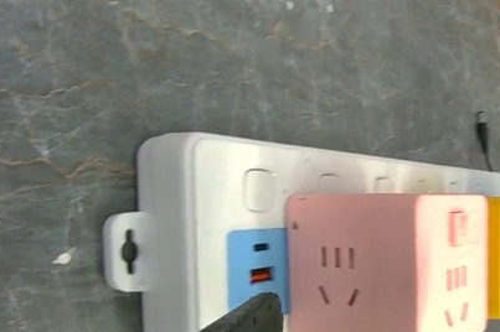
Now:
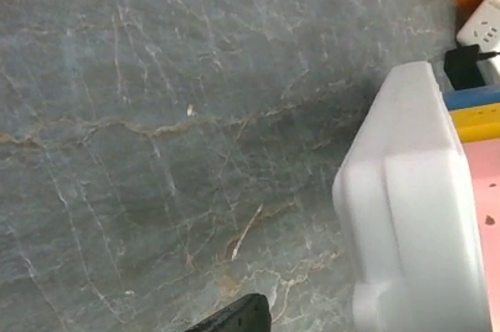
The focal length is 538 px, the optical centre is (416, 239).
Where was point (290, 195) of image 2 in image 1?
hidden
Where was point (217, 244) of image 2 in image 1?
hidden
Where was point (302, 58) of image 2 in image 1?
[389, 125]
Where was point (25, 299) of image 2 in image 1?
[117, 315]
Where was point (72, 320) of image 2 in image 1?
out of view
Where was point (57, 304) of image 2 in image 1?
[142, 323]
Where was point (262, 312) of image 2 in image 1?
on the gripper
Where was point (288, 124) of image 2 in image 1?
hidden
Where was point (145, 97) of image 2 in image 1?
hidden
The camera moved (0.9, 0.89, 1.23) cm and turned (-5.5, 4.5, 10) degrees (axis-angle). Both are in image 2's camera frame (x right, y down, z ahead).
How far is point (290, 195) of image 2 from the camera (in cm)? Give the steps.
Same point in image 1: hidden, so can't triangulate
Depth ≈ 28.5 cm
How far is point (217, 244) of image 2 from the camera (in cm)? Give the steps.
Same point in image 1: hidden, so can't triangulate
Depth ≈ 23.5 cm
